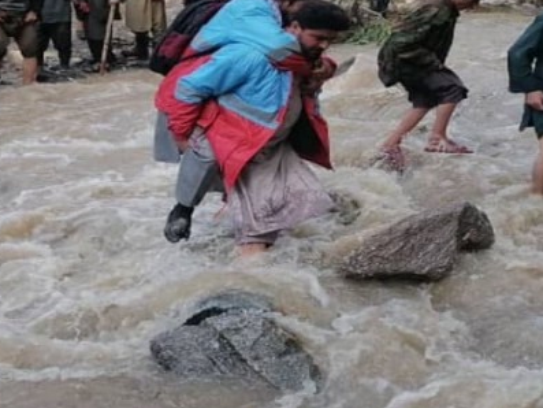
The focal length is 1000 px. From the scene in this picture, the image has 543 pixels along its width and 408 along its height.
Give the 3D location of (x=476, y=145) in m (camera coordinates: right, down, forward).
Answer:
(1.66, -0.47, 8.03)

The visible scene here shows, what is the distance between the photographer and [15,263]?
554cm

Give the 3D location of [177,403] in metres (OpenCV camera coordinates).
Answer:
(-0.36, 0.77, 3.94)

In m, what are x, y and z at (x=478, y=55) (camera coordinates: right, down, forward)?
(2.62, -1.88, 12.57)

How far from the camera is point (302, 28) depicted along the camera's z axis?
15.1 ft

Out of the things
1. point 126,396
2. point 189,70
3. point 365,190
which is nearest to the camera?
point 126,396

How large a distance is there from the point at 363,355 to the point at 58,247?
7.51 ft

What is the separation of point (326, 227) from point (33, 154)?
3.16 metres

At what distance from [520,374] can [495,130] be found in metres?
4.85

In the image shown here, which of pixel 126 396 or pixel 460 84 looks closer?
pixel 126 396

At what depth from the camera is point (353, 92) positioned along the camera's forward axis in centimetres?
1019

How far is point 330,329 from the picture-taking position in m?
4.58

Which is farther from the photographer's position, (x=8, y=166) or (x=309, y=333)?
(x=8, y=166)

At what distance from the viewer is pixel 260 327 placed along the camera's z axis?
4230 mm

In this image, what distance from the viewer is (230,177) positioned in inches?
189

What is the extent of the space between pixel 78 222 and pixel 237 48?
2.01 meters

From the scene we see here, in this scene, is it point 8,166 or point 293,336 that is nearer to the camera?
point 293,336

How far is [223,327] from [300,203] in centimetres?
101

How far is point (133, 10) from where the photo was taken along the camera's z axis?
11.2m

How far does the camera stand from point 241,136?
15.6ft

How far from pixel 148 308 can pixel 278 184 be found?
882 millimetres

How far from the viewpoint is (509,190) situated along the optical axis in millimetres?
6456

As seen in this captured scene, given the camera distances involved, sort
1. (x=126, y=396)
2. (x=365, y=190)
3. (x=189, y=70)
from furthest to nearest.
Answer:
(x=365, y=190)
(x=189, y=70)
(x=126, y=396)
